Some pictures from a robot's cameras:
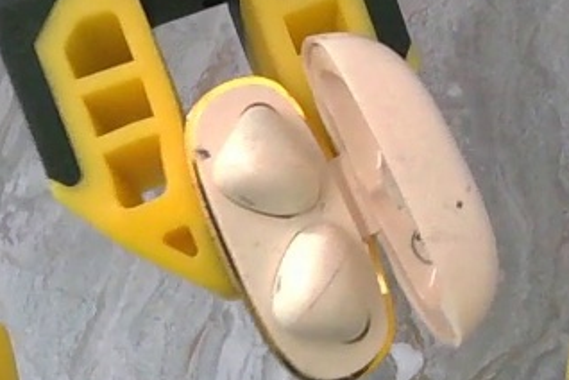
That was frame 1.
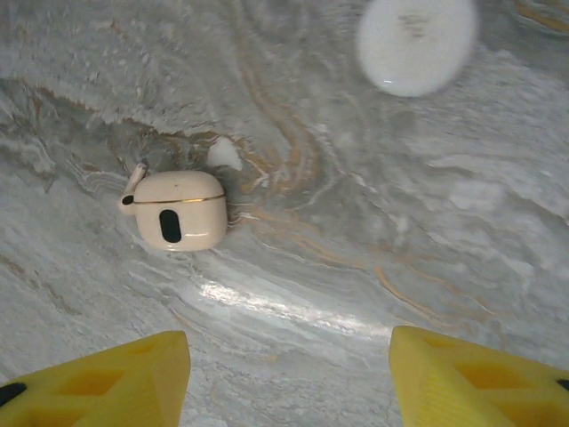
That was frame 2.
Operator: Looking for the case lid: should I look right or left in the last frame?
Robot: left
